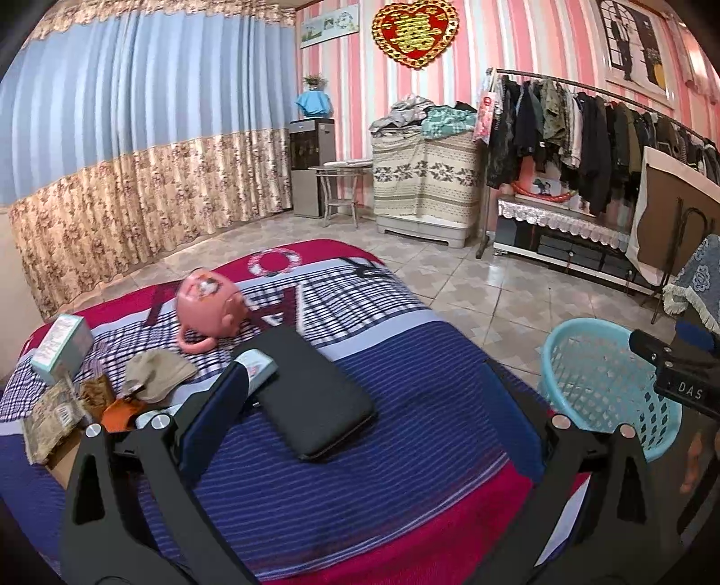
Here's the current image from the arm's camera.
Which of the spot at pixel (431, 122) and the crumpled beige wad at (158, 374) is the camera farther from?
spot at pixel (431, 122)
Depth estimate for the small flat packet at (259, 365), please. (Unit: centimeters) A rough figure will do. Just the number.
23
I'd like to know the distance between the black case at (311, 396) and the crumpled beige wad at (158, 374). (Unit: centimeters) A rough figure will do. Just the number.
17
